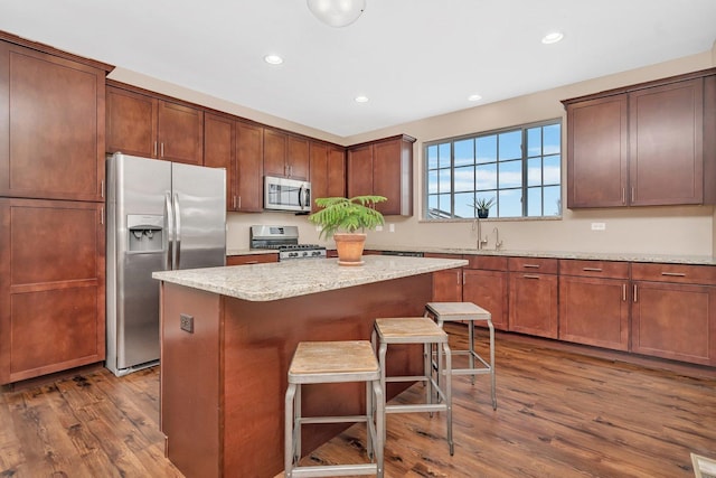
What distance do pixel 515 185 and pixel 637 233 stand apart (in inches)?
51.2

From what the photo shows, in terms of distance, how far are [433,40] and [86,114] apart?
9.28ft

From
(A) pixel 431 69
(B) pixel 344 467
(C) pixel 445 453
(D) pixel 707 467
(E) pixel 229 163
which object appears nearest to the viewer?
(D) pixel 707 467

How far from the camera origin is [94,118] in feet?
9.32

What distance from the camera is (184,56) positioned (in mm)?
3143

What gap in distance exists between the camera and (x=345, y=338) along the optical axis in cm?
196

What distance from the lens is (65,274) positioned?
2.70m

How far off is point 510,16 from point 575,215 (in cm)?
218

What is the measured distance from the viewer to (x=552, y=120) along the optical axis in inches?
155

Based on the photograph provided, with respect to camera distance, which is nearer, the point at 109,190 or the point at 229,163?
the point at 109,190

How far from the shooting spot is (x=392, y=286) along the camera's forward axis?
91.4 inches

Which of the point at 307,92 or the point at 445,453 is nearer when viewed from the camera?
the point at 445,453

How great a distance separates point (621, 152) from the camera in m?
3.28

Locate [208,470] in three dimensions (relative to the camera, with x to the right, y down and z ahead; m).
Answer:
(-0.61, 0.95, 1.46)

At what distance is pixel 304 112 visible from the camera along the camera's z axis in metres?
4.66

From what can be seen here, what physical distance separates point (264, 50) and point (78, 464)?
306cm

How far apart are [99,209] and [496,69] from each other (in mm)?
3724

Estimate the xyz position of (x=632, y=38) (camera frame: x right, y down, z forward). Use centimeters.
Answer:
(221, -161, 286)

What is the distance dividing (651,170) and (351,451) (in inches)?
134

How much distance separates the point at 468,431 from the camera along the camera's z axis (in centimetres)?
199

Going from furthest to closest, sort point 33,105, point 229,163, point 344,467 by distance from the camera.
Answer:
point 229,163
point 33,105
point 344,467

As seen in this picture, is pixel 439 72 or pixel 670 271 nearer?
pixel 670 271

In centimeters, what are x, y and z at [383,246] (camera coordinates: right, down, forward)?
(36, 11, 509)
